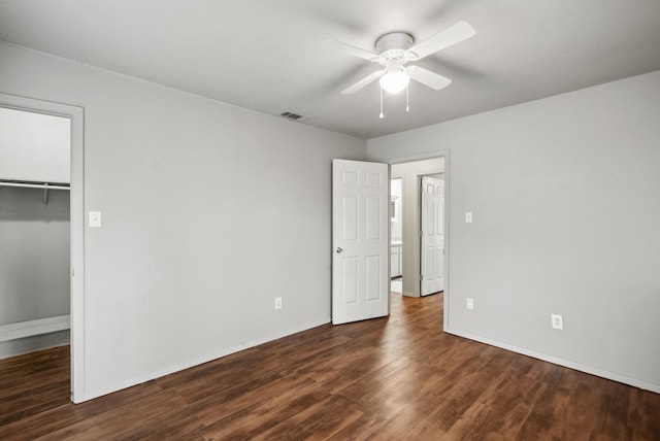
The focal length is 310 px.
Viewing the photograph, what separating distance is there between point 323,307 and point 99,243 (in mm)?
2577

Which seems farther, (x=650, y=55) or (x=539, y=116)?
(x=539, y=116)

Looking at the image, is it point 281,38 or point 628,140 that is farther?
point 628,140

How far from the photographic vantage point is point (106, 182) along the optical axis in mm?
2451

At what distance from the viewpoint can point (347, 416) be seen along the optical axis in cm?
214

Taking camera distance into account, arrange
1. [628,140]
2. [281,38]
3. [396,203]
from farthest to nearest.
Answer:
[396,203] → [628,140] → [281,38]

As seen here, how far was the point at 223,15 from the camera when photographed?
1.79 m

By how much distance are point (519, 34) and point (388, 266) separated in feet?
10.3

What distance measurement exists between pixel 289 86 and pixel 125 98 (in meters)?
1.34

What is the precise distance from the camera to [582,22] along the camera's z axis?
1825mm

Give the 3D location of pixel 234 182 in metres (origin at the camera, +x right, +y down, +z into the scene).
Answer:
(-0.99, -0.39, 3.22)

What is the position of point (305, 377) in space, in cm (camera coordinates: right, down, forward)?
(-21, 136, 269)

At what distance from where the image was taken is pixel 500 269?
332 cm

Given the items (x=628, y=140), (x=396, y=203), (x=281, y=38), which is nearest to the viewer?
(x=281, y=38)

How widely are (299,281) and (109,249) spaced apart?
1996 mm

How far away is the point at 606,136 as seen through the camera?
2.70 meters

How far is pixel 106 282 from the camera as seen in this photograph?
2447mm

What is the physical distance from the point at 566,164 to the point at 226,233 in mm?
3334

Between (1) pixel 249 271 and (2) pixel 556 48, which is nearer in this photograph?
(2) pixel 556 48

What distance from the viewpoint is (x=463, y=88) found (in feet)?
9.09

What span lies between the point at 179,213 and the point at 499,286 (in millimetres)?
3309

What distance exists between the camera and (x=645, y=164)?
253 cm

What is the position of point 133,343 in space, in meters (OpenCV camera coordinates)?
(-1.62, 1.02, 2.57)
